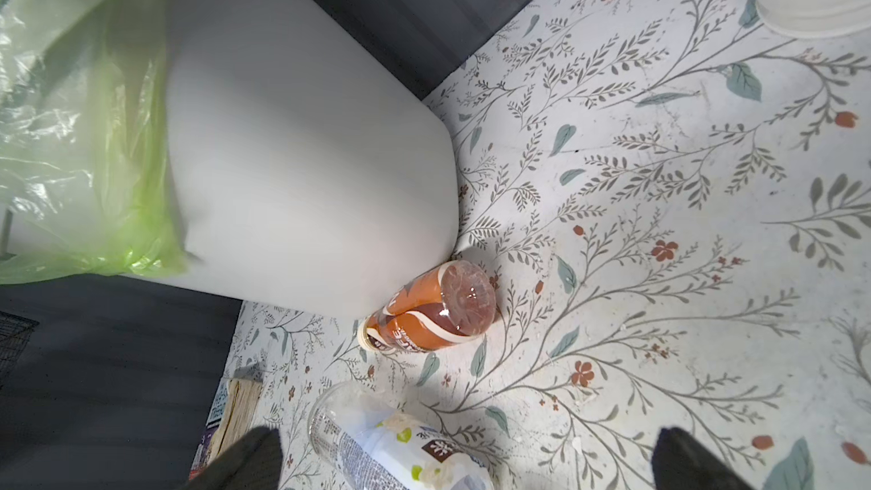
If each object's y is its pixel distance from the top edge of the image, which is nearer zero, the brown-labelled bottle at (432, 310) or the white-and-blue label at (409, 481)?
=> the brown-labelled bottle
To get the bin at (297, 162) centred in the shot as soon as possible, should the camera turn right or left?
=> left
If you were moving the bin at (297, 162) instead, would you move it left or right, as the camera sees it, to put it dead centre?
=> right
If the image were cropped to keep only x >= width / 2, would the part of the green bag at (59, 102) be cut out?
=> yes
